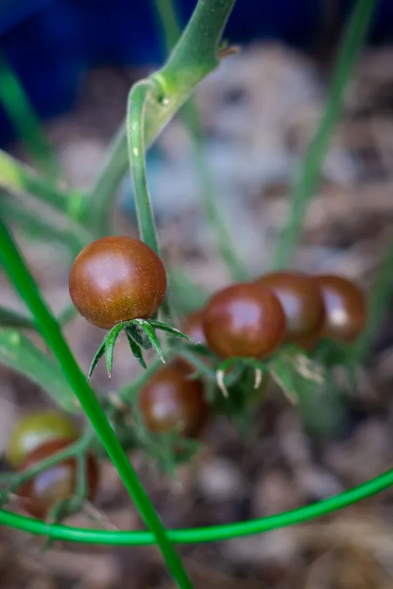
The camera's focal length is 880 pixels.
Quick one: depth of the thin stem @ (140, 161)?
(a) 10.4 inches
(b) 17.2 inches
a

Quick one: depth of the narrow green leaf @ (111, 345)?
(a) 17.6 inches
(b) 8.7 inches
b

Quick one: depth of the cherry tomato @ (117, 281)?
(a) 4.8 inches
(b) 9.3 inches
b

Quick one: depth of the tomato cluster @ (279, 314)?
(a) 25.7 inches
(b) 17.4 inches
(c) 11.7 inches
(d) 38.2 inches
c

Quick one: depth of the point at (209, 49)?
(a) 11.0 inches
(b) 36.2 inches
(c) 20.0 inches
a

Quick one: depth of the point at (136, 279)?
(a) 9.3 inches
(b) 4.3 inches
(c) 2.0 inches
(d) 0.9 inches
a

